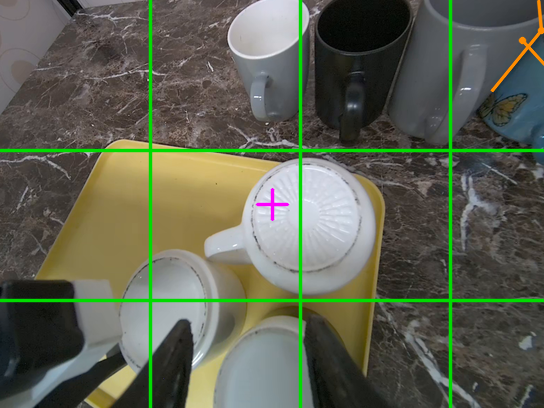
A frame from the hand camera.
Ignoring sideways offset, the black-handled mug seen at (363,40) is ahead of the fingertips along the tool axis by 22.9 centimeters.
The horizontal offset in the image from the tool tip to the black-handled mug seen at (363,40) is 12.5 centimeters right.
